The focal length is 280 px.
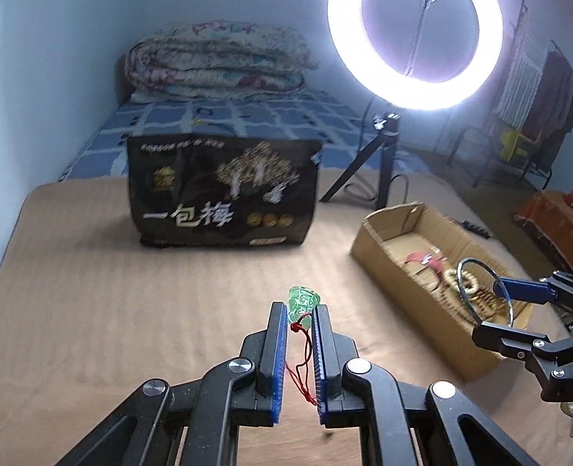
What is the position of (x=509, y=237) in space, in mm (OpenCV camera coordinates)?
(1239, 17, 1186)

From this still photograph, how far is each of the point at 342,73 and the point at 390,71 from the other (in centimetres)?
138.1

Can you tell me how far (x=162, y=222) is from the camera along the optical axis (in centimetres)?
31.6

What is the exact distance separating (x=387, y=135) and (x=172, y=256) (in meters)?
0.332

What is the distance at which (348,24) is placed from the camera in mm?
250

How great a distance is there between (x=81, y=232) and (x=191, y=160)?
21.2cm

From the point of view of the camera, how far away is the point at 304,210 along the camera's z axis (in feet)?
1.149

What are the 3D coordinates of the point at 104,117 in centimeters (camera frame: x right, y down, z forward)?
(-59.4, -37.6, 70.6)

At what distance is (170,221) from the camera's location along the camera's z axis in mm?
318

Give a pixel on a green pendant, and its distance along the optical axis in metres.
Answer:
[304, 301], 0.125 metres

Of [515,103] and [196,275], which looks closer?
[196,275]

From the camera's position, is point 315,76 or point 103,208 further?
point 315,76

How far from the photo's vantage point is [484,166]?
4.975 ft

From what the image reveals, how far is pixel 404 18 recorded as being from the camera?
9.74 inches

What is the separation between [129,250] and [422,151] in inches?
84.42

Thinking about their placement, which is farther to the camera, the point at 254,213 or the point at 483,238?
the point at 483,238

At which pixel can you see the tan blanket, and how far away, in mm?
(116, 318), 248 mm

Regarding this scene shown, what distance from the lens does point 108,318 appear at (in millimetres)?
246

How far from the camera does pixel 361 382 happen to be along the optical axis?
7.0 cm
